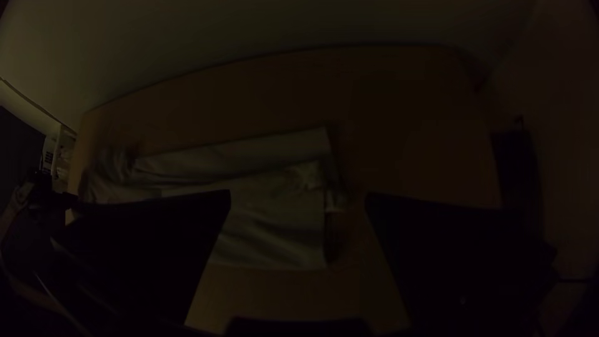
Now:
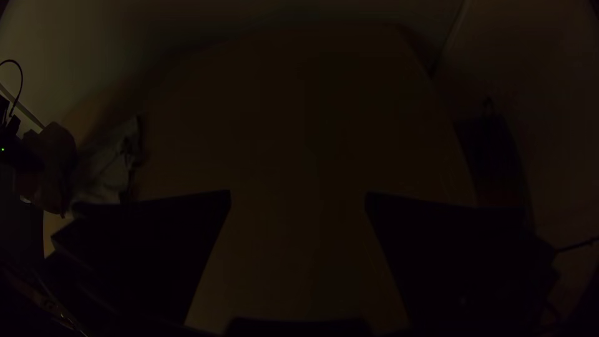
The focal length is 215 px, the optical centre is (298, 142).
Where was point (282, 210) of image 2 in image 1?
[341, 267]
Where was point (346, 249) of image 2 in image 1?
[392, 300]
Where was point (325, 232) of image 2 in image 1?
[377, 287]
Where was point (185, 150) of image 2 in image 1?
[235, 195]
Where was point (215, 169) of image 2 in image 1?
[273, 222]
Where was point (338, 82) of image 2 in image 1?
[405, 131]
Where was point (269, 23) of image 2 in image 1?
[323, 37]
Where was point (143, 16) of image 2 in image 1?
[169, 20]
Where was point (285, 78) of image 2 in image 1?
[348, 119]
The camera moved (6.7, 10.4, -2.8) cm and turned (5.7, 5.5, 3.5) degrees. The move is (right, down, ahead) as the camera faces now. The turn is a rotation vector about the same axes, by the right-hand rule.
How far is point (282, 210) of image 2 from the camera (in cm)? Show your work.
Same point in image 1: (341, 267)
Lens distortion: too large to triangulate
Estimated depth ≈ 26.6 cm
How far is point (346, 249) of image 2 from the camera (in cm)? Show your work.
Same point in image 1: (392, 300)
Lens distortion: too large to triangulate
Estimated depth ≈ 23.6 cm
